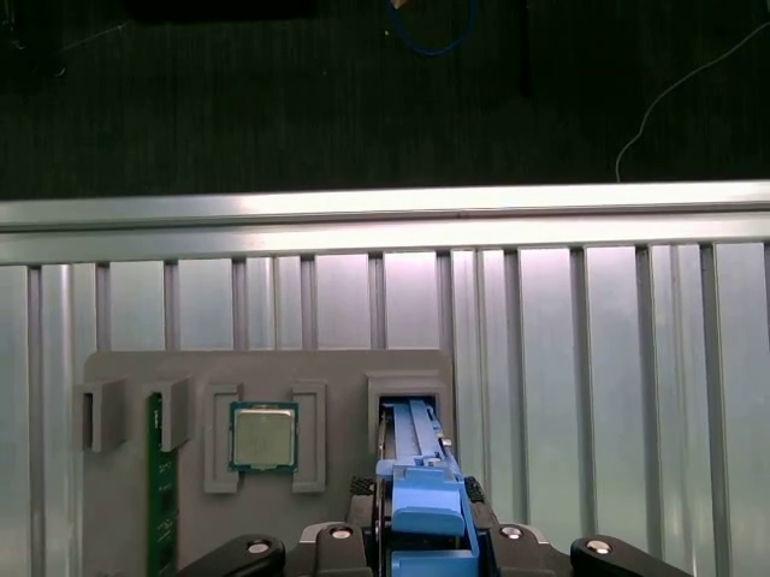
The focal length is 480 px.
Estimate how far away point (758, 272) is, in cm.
28.4
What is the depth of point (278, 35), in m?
1.115
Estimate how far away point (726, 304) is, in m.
0.282
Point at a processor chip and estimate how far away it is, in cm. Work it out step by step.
Pixel: (262, 427)
Opposite edges: (262, 470), (264, 402)
Apparent size = sqrt((264 - 262)^2 + (470 - 402)^2) = 68 px
Real size ≈ 3.6 cm
Depth = focal length * real size / apparent size = 480 * 3.6 / 68 = 25.4 cm
